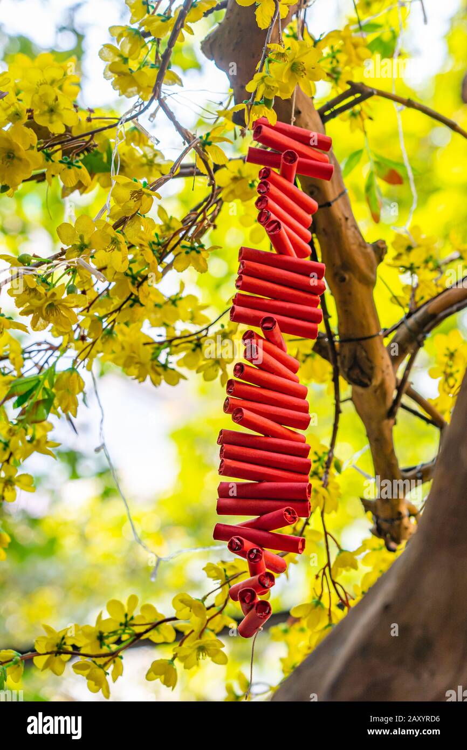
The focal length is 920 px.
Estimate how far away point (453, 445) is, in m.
0.52
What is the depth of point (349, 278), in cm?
68.6
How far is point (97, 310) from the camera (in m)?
0.62
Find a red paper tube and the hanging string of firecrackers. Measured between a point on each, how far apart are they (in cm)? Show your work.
Red paper tube: at (259, 506), depth ~ 49.7 cm
Hanging string of firecrackers: at (273, 369), depth ~ 51.4 cm
Gap across the image ~ 7.5 cm
Depth gap = 51.4 - 49.7 = 1.7 cm
Straight-line distance = sqrt(gap across the image**2 + depth gap**2) = sqrt(7.5**2 + 1.7**2) = 7.7 cm
